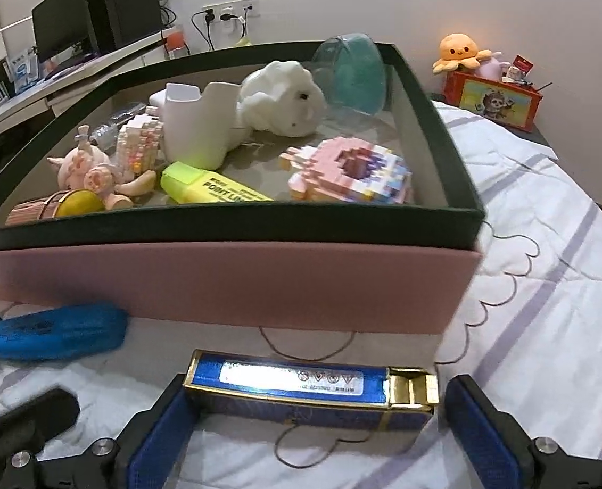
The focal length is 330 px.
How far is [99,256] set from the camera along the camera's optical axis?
103mm

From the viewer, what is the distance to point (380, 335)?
117 millimetres

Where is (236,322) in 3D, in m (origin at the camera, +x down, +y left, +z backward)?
(0.030, 0.025, -0.124)

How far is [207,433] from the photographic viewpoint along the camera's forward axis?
95 mm

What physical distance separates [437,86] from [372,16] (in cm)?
37.2

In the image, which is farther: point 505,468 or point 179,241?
point 179,241

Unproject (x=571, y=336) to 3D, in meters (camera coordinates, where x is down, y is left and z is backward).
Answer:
(0.035, -0.118, -0.103)

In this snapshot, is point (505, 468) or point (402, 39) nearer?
point (505, 468)

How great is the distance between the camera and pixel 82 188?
0.552 feet

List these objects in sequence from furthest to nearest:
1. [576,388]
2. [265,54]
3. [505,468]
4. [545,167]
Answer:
[265,54] → [545,167] → [576,388] → [505,468]

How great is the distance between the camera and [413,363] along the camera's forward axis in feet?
0.35

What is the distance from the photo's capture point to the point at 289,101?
0.628ft

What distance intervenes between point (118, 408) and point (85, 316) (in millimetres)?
44

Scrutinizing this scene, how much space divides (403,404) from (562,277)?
0.11 meters

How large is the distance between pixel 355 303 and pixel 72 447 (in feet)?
0.41

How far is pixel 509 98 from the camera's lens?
86.3 centimetres

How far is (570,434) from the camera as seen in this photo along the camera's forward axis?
7.4 centimetres

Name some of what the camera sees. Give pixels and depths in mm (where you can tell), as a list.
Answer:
- orange plush [459, 51]: 852 mm
- monitor [60, 22]
- white cup [194, 128]: 173 mm
- pink block model [353, 173]: 144 mm
- yellow highlighter [207, 187]: 161 mm
